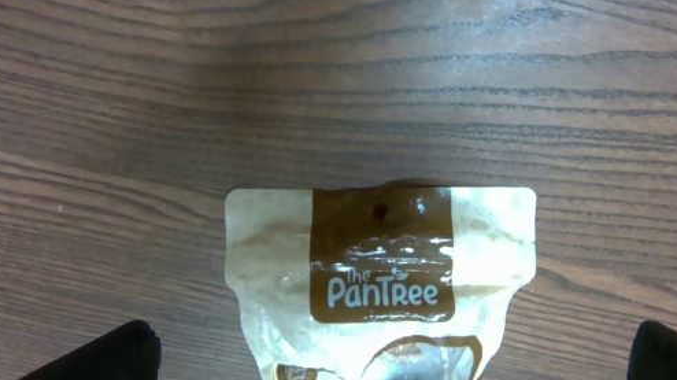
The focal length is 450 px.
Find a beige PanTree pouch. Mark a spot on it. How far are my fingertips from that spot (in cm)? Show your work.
Where the fingertips would meet: at (382, 346), depth ≈ 9.5 cm
Beige PanTree pouch: at (377, 272), depth ≈ 21.5 cm
Ahead = object depth - fingertip depth = 21.5 - 9.5 = 12.0 cm
Right of the fingertips ≈ -0.4 cm
Down from the fingertips ≈ 0.6 cm
Total distance = √(ahead² + right² + down²) = √(12.0² + (-0.4)² + 0.6²) = 12.0 cm
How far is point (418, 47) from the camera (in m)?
0.205
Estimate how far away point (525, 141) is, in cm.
21.9
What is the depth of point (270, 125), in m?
0.216
